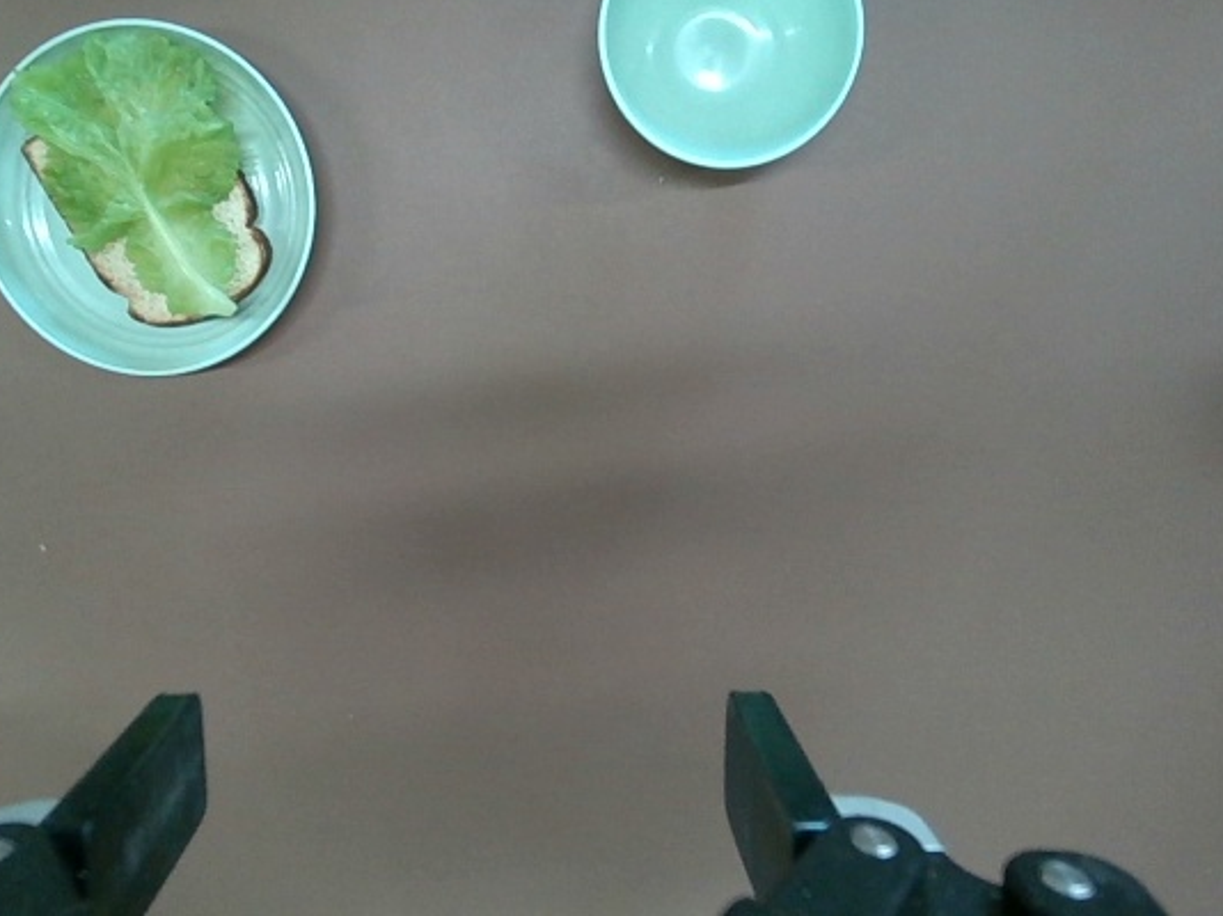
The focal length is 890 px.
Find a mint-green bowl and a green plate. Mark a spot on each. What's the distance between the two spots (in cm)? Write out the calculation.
Mint-green bowl: pixel (731, 5), depth: about 48.2 cm
Green plate: pixel (44, 275), depth: about 51.7 cm
Gap across the image: about 41.9 cm
Depth gap = 51.7 - 48.2 = 3.5 cm
Total distance = sqrt(gap across the image^2 + depth gap^2) = sqrt(41.9^2 + 3.5^2) = 42.0 cm
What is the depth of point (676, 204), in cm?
51.4
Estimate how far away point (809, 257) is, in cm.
51.6
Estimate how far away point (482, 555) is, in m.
0.550
